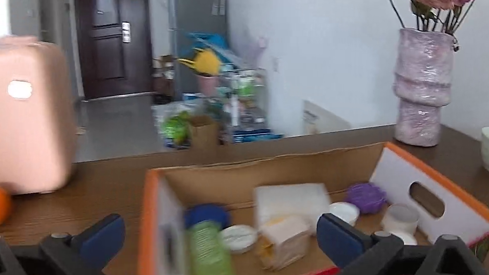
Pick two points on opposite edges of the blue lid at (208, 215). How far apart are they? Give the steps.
Real span ≈ 5.7 cm
Opposite edges: (183, 215), (231, 216)
Span in pixels = sqrt((231 - 183)^2 + (216 - 215)^2) = 48 px
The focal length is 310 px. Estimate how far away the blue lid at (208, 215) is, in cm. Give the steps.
Distance = focal length * real span / span in pixels = 310 * 5.7 / 48 = 36.8 cm
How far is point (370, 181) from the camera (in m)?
0.419
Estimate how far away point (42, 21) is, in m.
3.074
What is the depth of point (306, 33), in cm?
146.0
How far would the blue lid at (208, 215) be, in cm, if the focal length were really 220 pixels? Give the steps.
Distance = focal length * real span / span in pixels = 220 * 5.7 / 48 = 26.1 cm
